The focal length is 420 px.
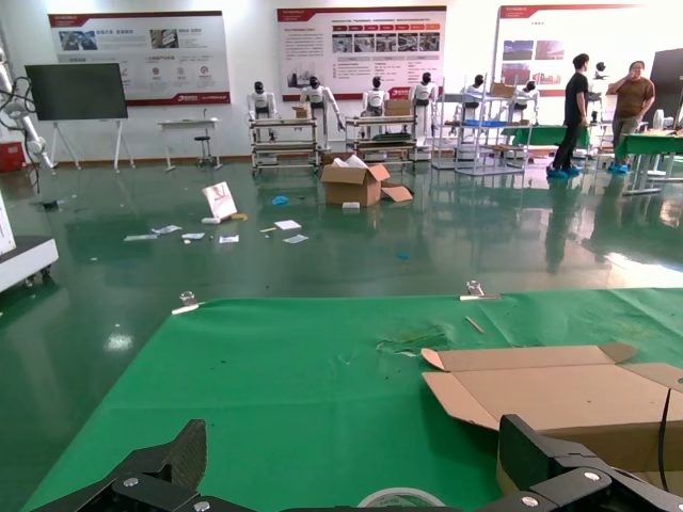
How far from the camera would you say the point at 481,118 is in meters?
5.242

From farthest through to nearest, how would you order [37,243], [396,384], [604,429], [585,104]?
[585,104] > [37,243] > [396,384] > [604,429]

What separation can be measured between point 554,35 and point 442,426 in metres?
6.579

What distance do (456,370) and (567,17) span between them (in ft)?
21.659

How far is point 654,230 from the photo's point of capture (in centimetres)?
343.0

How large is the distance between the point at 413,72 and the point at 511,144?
1689mm

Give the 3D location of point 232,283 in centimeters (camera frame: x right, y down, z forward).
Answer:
(-67.4, 18.5, 265.6)

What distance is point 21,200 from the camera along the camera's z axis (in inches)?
179.21

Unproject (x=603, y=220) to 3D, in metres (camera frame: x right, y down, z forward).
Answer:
(2.364, -0.301, 3.704)

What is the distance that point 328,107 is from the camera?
5.469 metres

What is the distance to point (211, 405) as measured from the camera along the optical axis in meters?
0.542

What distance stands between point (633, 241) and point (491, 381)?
339.9cm

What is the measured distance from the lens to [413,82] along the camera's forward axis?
586.3cm

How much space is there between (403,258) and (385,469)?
2580 millimetres

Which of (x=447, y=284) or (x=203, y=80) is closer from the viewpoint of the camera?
(x=447, y=284)

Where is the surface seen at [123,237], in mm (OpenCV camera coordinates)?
(-1770, -137, 3423)

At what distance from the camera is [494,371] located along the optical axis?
0.556 metres

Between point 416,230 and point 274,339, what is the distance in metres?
2.953

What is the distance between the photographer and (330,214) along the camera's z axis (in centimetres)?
400.4

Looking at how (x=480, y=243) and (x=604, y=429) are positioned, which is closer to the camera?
(x=604, y=429)

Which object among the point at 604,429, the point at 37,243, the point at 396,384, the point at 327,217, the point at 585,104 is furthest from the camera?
the point at 585,104

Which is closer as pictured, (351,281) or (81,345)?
(81,345)

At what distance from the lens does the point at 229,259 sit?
3027 millimetres
